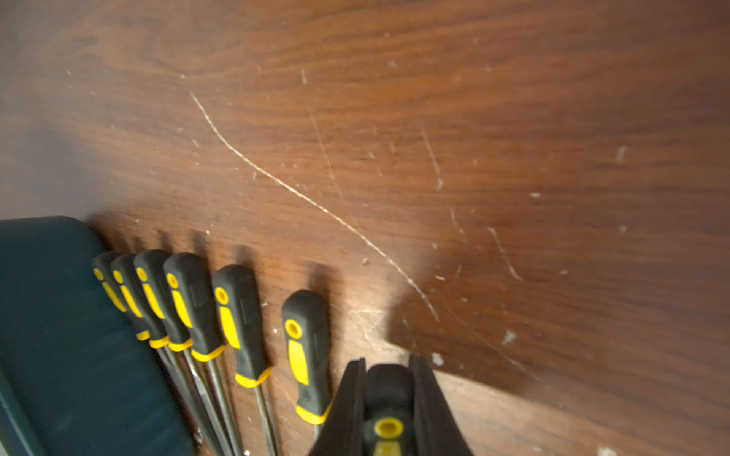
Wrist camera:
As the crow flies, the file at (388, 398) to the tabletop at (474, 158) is 70 mm.
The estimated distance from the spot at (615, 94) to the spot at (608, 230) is 32 mm.
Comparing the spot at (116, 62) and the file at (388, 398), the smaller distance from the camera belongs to the file at (388, 398).
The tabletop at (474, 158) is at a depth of 78 mm.
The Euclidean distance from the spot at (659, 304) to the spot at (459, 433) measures 63 mm.
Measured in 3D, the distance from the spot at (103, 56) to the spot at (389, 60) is 169 mm.
